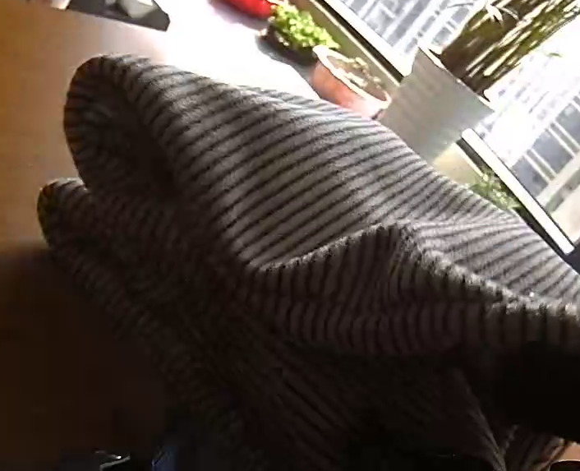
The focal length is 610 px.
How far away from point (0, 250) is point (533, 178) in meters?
2.181

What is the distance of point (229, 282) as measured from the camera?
136mm

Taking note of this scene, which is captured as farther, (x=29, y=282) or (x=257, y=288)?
(x=29, y=282)

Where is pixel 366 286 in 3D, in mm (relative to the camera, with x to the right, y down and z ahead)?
(15, 10, 123)

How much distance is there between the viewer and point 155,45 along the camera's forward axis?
15.65 inches

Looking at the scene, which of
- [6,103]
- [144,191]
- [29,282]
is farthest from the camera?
[6,103]

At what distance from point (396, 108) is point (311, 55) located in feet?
2.077

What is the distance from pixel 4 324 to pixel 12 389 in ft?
0.077

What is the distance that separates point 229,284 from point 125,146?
51 millimetres

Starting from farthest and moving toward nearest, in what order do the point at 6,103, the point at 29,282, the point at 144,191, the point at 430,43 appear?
the point at 430,43 → the point at 6,103 → the point at 29,282 → the point at 144,191

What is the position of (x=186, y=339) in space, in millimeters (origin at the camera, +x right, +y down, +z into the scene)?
(-25, 25, 148)

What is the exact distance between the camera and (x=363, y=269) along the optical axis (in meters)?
0.124

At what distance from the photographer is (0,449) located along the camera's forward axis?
0.144m

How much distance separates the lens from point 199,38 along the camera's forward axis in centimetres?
210.9

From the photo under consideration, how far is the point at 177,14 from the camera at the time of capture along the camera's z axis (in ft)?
7.168

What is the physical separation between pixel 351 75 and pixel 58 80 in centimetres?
217.4

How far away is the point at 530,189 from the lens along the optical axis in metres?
2.138

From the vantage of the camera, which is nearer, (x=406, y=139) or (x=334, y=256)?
(x=334, y=256)

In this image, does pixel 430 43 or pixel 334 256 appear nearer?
pixel 334 256

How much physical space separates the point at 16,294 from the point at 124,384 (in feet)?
0.150

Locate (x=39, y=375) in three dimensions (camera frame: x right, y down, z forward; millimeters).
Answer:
(-74, 41, 169)

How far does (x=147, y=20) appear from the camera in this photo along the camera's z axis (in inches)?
69.87

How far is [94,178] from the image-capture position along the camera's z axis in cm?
16.0
